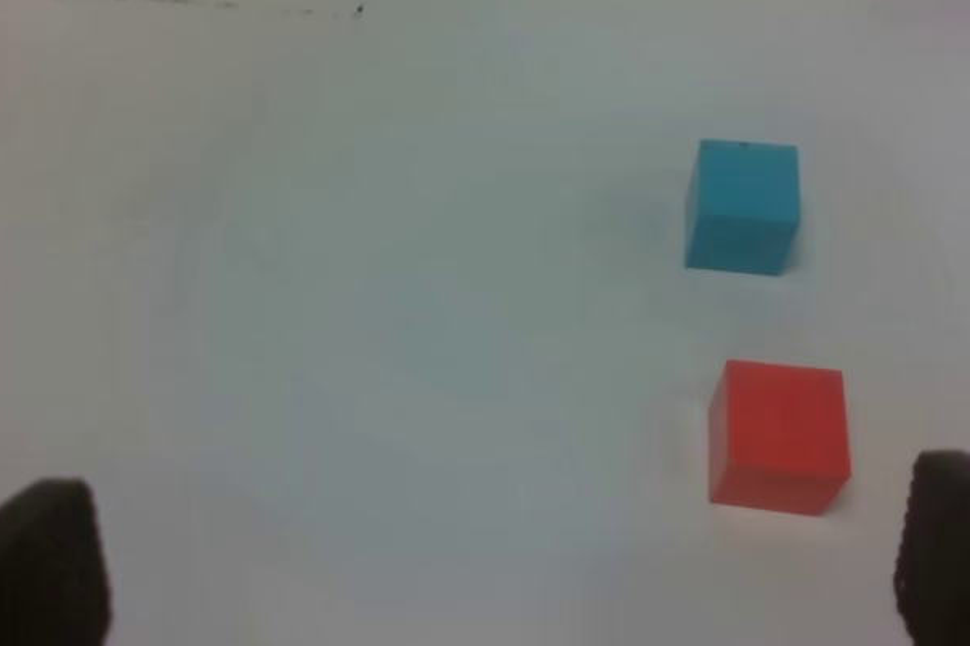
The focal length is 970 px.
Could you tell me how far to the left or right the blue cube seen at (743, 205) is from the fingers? It's 121mm right.
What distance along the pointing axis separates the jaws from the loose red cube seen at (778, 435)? Still 188mm.
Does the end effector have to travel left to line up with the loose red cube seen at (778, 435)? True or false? False
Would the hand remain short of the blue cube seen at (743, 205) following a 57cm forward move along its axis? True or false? False
